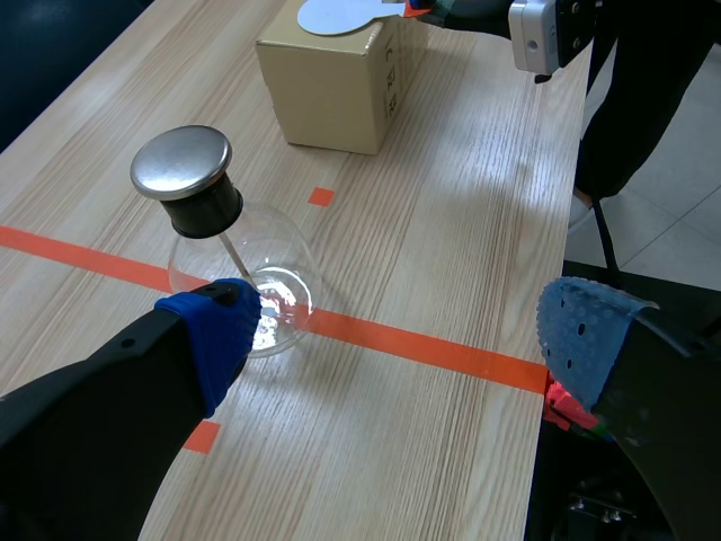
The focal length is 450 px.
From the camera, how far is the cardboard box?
About 363 mm

